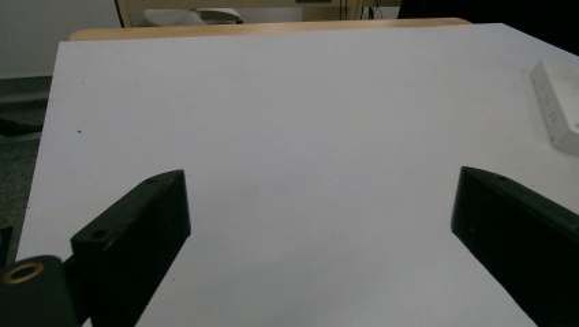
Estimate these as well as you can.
The depth of the spot at (x=406, y=154) is 26.5 centimeters.
The range from the camera to the spot at (x=210, y=104) is 28.7 centimeters.
Between the spot at (x=481, y=93) and the spot at (x=29, y=66), the one that lies farther from the camera is the spot at (x=29, y=66).
The nearer to the camera, of the spot at (x=556, y=76) and the spot at (x=277, y=286), is the spot at (x=277, y=286).
The spot at (x=213, y=63) is at a depth of 34.9 centimeters.
